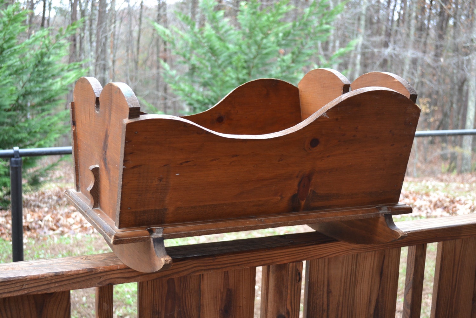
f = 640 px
Prompt: Is the metal railing post located at x=16, y=206 nearer to the point the photo was taken from than the surface at x=317, y=258? Return a boolean.
Response: False

Prompt: What's the distance to the cradle side panel located at x=269, y=165 from the camera position (m)?
Response: 1.35

Prompt: distance from camera to the surface at x=363, y=179 (m)?
Response: 1.49

Prompt: i need the depth for the surface at x=394, y=115
[m]
Response: 1.45

Prompt: Tell me the distance between the camera and the surface at x=389, y=102. [m]
Response: 1.43

Prompt: How much distance lies between the surface at x=317, y=258 and the metal railing post located at x=16, y=206, point to point (m)?
Response: 1.43

